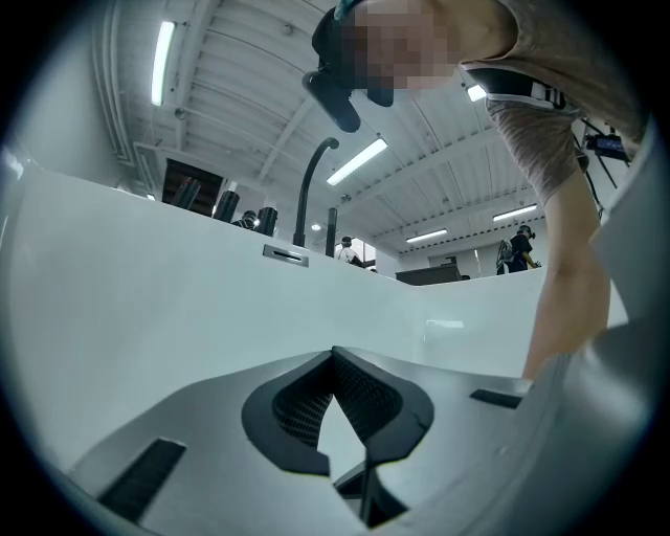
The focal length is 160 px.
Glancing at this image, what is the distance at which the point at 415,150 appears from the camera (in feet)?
6.664

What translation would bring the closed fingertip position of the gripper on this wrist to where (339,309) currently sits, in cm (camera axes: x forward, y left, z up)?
(30.1, -0.5, -5.6)

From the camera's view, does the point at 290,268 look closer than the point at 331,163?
Yes

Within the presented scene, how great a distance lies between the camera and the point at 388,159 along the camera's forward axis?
230.5 cm

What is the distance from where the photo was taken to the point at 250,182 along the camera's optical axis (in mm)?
2629

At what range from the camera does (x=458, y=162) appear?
6.689ft

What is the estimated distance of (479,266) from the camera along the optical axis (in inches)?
162.10

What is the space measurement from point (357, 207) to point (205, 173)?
137.01 inches

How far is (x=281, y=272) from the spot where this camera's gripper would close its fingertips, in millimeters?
253

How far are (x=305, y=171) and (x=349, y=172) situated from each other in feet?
3.098

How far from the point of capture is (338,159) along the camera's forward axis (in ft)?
7.945

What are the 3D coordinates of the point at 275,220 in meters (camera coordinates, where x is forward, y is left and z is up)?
(0.368, 0.146, 0.118)

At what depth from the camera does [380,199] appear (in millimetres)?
3364

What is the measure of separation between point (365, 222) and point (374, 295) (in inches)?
163.40

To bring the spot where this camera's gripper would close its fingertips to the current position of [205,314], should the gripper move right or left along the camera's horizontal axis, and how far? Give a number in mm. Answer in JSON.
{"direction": "left", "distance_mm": 226}

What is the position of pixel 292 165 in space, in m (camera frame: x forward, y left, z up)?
(2.590, 0.787, 1.906)

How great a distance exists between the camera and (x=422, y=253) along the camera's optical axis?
17.419 feet

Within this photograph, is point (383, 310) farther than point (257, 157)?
No

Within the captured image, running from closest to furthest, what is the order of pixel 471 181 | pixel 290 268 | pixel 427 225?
pixel 290 268
pixel 471 181
pixel 427 225

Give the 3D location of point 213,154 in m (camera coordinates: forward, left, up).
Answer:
(2.064, 2.206, 2.066)

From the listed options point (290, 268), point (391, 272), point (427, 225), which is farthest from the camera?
point (391, 272)

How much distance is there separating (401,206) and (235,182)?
372.1 cm

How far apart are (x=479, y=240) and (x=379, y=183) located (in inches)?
161.10

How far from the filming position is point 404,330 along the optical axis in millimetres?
621

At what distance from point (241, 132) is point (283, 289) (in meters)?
2.737

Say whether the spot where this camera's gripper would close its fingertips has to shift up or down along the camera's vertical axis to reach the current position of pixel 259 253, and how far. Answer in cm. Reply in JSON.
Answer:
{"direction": "up", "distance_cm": 8.3}

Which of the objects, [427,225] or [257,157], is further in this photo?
[427,225]
